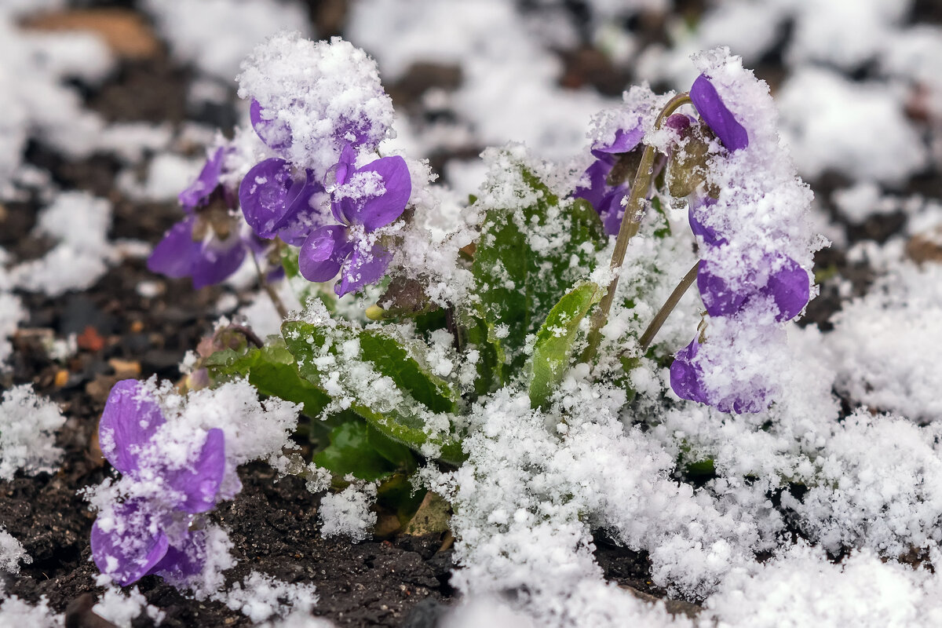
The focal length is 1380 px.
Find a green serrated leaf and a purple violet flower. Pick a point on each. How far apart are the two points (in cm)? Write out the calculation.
Green serrated leaf: at (529, 264), depth ≈ 16.2 cm
Purple violet flower: at (161, 491), depth ≈ 13.7 cm
Gap across the image ≈ 4.4 cm
Depth gap = 16.2 − 13.7 = 2.5 cm
Total distance = √(gap across the image² + depth gap²) = √(4.4² + 2.5²) = 5.1 cm
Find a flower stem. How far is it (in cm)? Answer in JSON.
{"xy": [628, 229], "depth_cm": 14.7}
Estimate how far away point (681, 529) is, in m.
0.150
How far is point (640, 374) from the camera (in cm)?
15.7
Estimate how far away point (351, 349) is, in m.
0.149
